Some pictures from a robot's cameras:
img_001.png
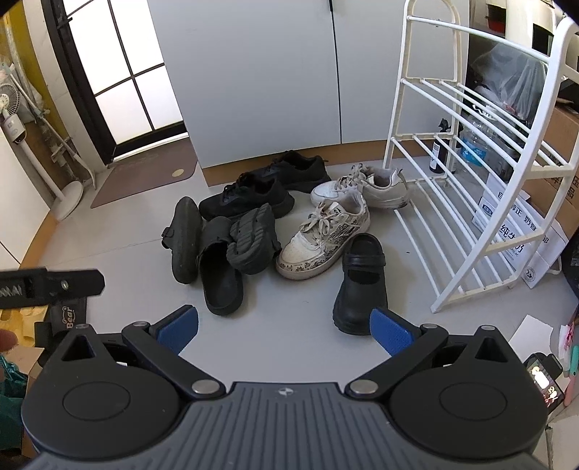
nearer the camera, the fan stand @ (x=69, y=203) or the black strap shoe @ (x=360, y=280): the black strap shoe
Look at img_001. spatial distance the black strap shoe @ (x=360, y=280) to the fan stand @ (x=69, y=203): 57.7 inches
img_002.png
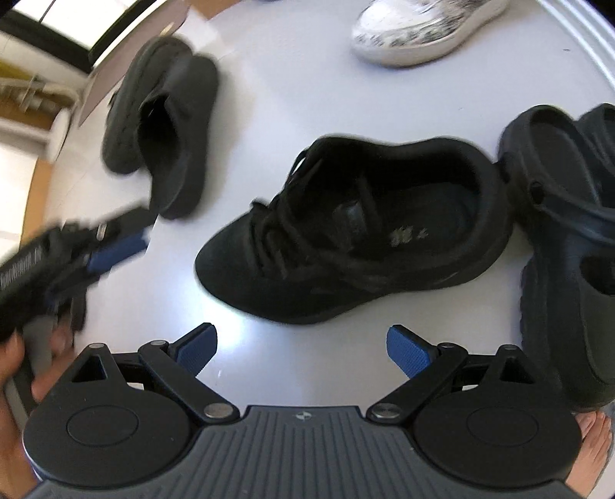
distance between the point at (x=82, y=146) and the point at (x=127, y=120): 20.9 inches
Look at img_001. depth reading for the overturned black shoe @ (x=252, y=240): 24.1 inches
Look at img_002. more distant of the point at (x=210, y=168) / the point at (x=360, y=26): the point at (x=210, y=168)
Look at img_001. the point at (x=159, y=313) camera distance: 26.1 inches
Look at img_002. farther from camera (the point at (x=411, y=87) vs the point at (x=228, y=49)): the point at (x=228, y=49)
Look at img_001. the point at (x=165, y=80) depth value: 41.2 inches
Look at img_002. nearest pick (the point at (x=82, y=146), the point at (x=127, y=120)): the point at (x=127, y=120)
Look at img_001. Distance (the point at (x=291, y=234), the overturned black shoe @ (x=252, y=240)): 6.4 inches
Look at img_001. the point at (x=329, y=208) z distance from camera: 25.8 inches
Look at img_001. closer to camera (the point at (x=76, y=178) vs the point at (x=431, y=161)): the point at (x=431, y=161)
